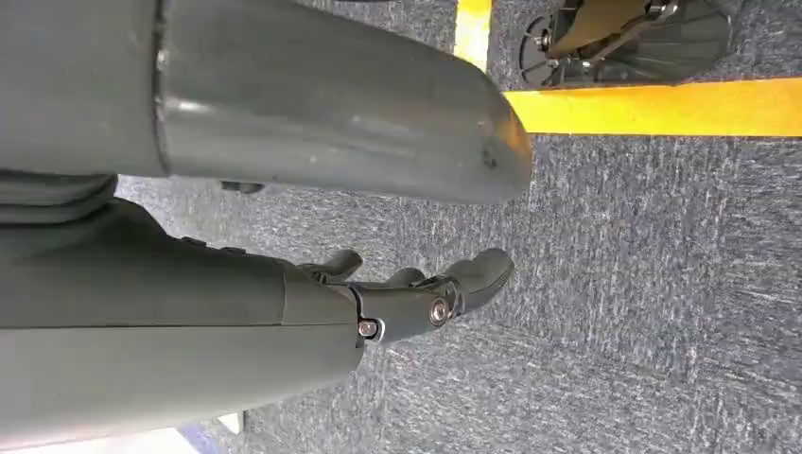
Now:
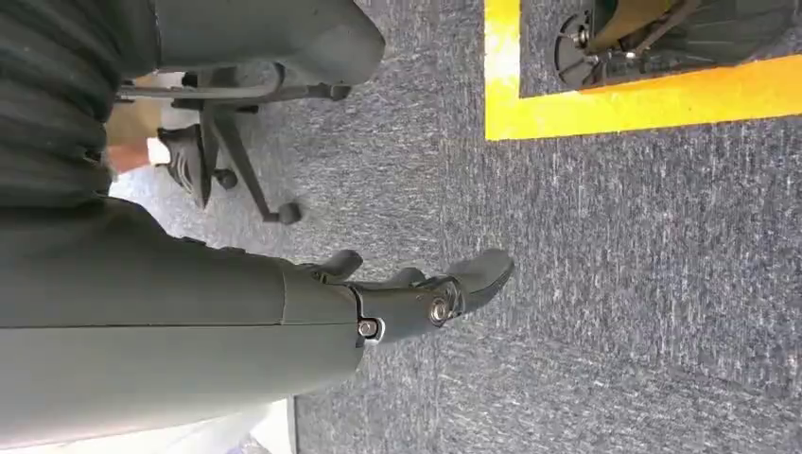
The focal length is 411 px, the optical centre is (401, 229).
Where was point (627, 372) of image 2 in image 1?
[557, 355]
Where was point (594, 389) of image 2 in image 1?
[527, 369]
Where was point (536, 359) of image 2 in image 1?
[478, 340]
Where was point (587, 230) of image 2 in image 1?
[534, 223]
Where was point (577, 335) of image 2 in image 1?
[516, 320]
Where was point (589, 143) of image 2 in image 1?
[543, 142]
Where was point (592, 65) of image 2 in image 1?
[552, 68]
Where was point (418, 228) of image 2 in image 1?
[377, 208]
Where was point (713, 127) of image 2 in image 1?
[651, 139]
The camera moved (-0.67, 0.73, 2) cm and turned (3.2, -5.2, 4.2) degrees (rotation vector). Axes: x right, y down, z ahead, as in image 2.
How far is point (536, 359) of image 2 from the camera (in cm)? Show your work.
In image 1: (478, 340)
Lens distortion: small
Corrected for the turn = (478, 340) rotated by (-3.2, 5.2, -4.2) degrees = (528, 360)
Shift in x = 528 - 536 = -8 px, too small to triangulate
Depth ≈ 64.3 cm
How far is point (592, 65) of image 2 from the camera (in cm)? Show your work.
In image 1: (552, 68)
Lens distortion: small
Corrected for the turn = (552, 68) rotated by (-3.2, 5.2, -4.2) degrees = (580, 76)
Shift in x = 580 - 592 = -12 px
Pixels from centre = 580 - 401 = 179 px
Depth = (focal length × move right - pixels from centre × move ahead) / shift = (411 × (-0.67) - 179 × 2) / (-12) = (-275.37 - 358) / (-12) = -633.37 / (-12) = 52.8 cm
